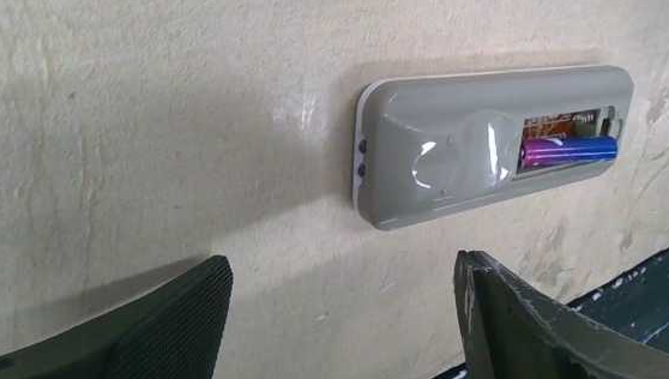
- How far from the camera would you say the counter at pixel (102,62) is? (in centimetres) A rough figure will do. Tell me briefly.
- The distance between the lens and the counter at pixel (102,62) is 13 centimetres.
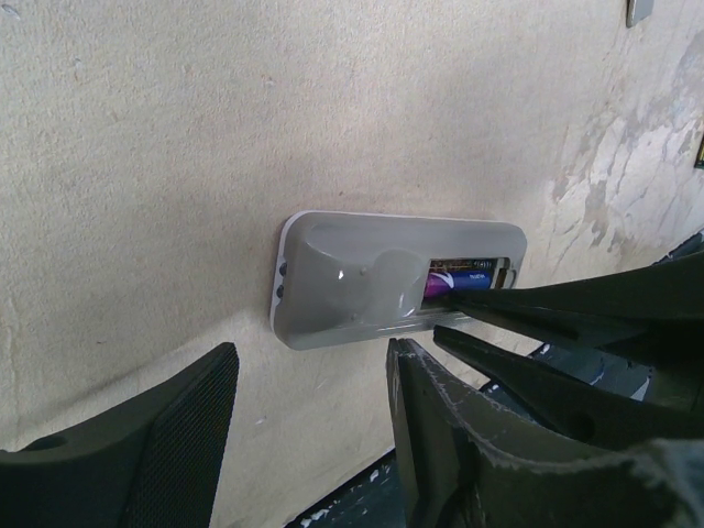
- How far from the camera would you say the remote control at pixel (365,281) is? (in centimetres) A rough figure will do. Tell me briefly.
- The distance between the lens and the remote control at pixel (365,281) is 17 centimetres.
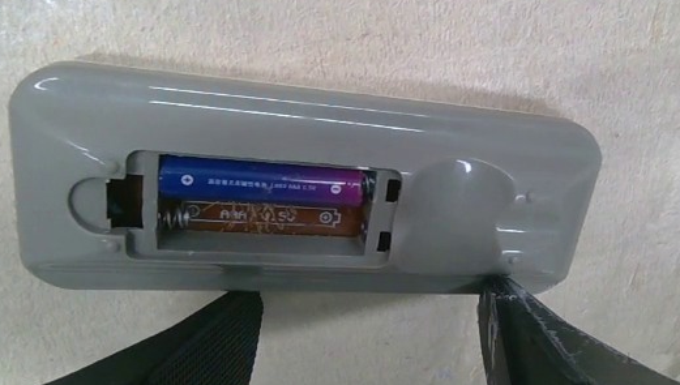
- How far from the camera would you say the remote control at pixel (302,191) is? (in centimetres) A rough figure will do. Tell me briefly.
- The distance between the lens and the remote control at pixel (302,191) is 12 centimetres.
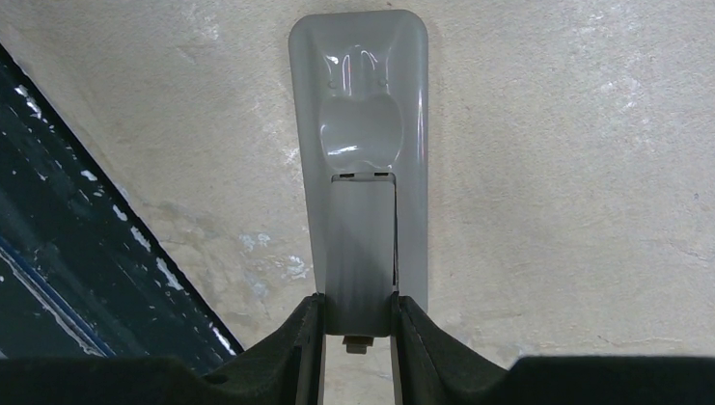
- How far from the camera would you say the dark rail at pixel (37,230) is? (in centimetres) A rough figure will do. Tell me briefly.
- The distance between the lens and the dark rail at pixel (37,230) is 20 centimetres.
